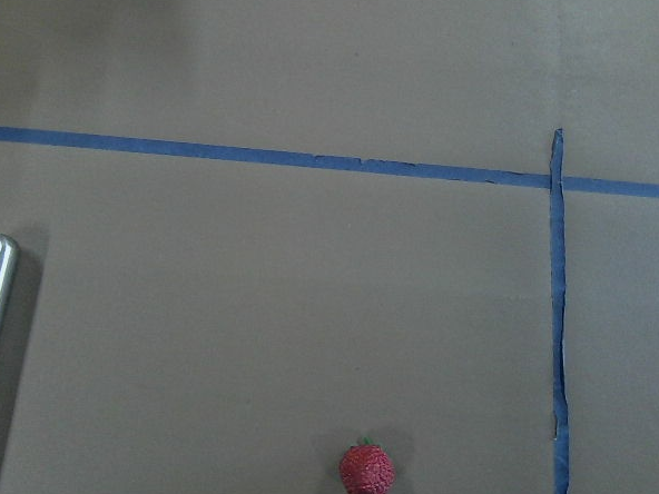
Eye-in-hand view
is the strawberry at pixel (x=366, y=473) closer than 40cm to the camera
yes
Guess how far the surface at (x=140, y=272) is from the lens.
about 32.3cm
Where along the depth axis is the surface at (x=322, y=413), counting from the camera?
about 31.3cm
